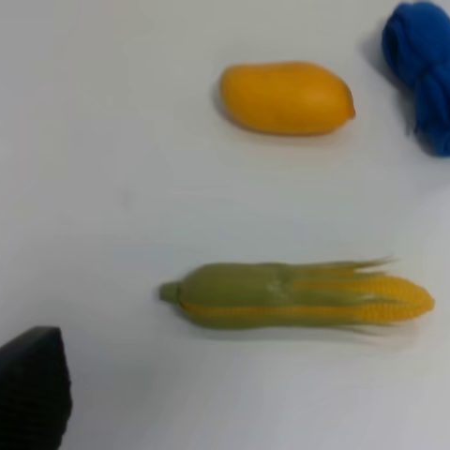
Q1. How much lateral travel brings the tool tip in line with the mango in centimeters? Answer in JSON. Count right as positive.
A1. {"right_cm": -0.7}

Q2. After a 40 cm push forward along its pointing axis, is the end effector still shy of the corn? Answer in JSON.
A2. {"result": false}

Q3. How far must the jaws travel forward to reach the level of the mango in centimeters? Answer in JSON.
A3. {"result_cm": 38.1}

